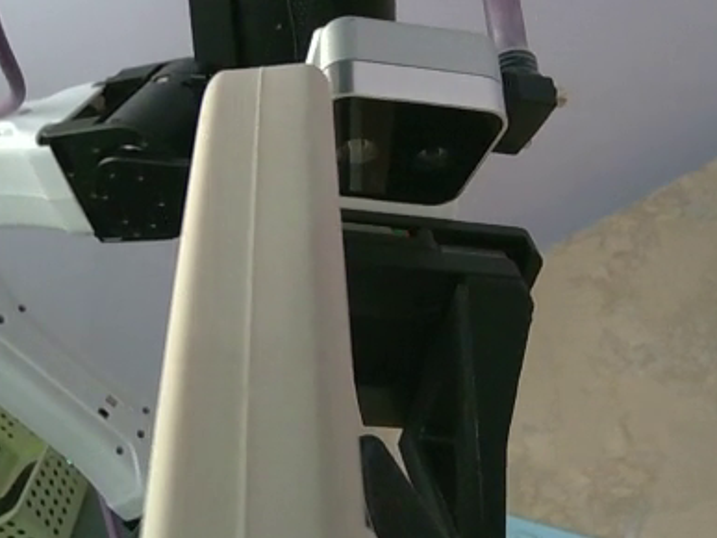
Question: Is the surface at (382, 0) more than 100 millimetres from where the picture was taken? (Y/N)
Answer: Y

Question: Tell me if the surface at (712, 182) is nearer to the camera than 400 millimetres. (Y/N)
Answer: N

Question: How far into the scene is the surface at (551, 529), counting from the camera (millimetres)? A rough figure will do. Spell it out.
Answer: four hundred seventy-nine millimetres

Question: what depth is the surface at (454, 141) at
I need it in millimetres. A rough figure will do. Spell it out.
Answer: one hundred seventy-one millimetres

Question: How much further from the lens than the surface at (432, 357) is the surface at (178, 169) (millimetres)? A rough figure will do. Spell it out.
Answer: fifty-six millimetres

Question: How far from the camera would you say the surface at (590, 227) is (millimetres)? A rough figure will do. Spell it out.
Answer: seven hundred twenty-four millimetres

